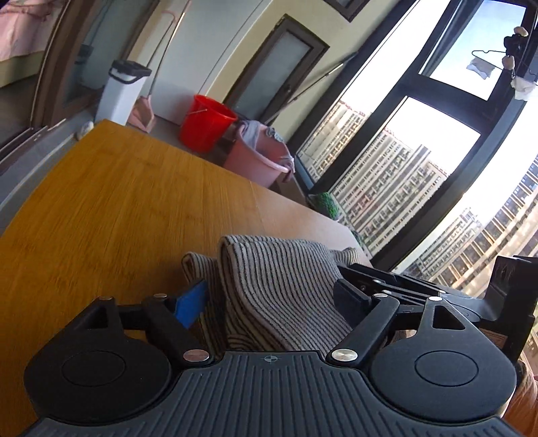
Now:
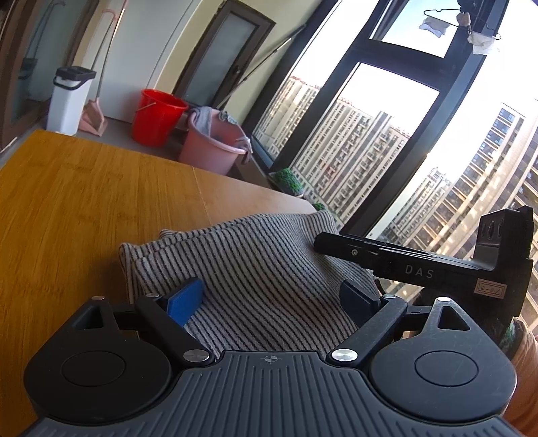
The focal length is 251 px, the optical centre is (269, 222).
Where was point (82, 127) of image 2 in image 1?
[131, 121]
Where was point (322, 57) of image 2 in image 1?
[371, 87]
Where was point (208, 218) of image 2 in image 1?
[264, 230]
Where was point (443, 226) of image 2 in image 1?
[468, 268]
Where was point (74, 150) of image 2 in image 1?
[143, 146]
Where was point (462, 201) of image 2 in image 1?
[490, 244]
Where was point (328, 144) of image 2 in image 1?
[365, 172]
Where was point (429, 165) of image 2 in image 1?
[463, 205]
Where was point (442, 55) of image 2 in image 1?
[486, 98]
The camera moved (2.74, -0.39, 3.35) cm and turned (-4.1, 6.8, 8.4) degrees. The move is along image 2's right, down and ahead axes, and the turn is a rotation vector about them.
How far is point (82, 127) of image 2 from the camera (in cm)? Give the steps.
Match in image 1: (131, 121)
Lens distortion: too large to triangulate
Depth by eye ≈ 112.7 cm
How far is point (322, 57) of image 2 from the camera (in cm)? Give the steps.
Match in image 1: (371, 87)
Lens distortion: too large to triangulate
Depth by eye ≈ 144.3 cm
